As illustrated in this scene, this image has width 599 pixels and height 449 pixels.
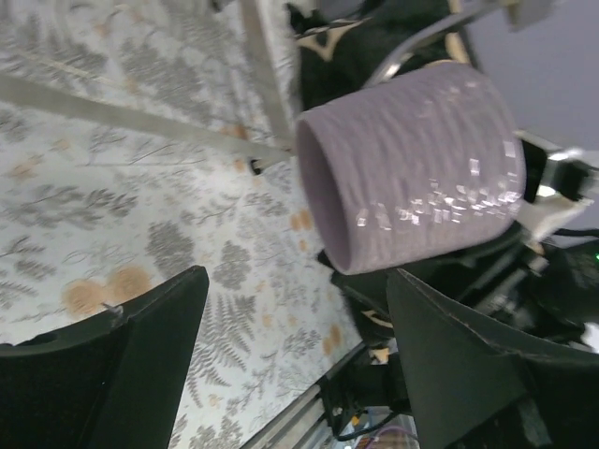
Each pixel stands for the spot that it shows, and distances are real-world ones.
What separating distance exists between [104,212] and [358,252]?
24.1 centimetres

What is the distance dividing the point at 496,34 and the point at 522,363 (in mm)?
892

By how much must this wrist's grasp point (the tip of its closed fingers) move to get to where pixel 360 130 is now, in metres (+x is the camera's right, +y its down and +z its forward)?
(0.030, -0.062, 0.009)

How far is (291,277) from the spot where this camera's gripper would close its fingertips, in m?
0.39

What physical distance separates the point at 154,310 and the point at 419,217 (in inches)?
4.45

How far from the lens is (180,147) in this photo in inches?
15.95

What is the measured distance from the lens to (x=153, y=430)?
0.10 metres

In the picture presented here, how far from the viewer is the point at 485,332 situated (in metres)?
0.08

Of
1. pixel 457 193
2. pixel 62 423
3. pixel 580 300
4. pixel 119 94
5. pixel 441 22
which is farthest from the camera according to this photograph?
pixel 441 22

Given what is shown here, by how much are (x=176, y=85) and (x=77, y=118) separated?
148mm

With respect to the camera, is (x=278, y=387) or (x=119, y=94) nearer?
(x=119, y=94)

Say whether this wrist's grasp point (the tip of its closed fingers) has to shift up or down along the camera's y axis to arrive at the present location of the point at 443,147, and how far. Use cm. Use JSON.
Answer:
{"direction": "up", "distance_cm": 5.4}

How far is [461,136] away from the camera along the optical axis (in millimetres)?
156

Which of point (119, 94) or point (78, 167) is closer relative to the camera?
point (78, 167)

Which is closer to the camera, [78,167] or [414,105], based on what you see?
[414,105]

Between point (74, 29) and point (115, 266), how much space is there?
0.22m

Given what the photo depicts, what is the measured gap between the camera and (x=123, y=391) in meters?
0.08

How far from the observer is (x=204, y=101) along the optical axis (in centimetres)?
46.5

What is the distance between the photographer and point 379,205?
0.504 ft

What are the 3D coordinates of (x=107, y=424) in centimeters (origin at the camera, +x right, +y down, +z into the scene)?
(-4.0, 4.1, 7.5)

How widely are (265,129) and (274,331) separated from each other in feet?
1.03

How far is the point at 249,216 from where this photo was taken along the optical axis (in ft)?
1.59

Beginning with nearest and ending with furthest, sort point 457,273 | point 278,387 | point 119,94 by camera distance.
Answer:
point 457,273, point 119,94, point 278,387

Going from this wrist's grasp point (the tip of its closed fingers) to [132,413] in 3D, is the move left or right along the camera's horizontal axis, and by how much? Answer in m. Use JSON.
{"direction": "left", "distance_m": 0.036}

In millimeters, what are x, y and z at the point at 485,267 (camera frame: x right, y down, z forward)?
(116, 24, 229)

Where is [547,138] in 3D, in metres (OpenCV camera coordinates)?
(0.159, -0.059, 0.232)

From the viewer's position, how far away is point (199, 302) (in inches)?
5.51
